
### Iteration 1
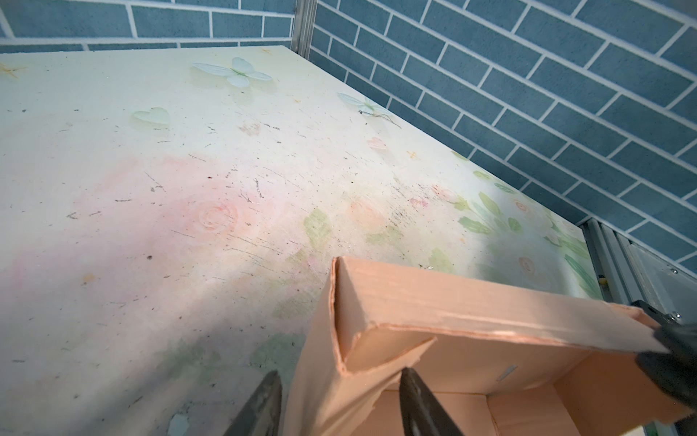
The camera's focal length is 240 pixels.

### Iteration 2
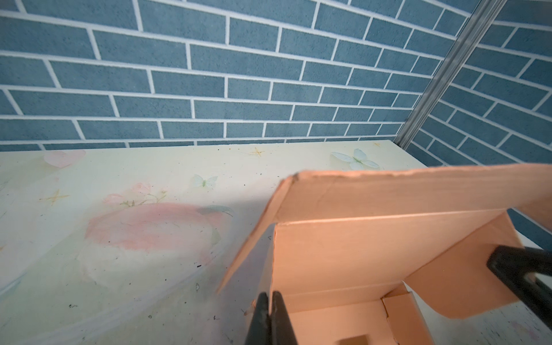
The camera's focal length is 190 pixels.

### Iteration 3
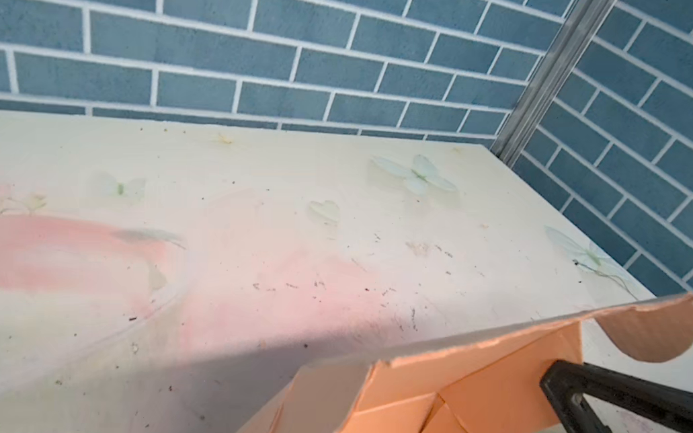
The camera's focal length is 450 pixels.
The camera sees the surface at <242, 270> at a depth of 36.0 cm.
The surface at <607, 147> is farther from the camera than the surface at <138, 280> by 42.6 cm.
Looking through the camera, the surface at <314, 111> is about 61.4 cm away.
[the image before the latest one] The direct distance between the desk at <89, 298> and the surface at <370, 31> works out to 59.8 cm.
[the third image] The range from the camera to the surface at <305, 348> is 31.7 cm.
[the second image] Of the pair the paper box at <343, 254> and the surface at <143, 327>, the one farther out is the surface at <143, 327>.
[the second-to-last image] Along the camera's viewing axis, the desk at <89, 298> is 19.3 cm out.
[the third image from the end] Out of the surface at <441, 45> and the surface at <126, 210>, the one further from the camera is the surface at <441, 45>.
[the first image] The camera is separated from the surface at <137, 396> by 13.0 cm.
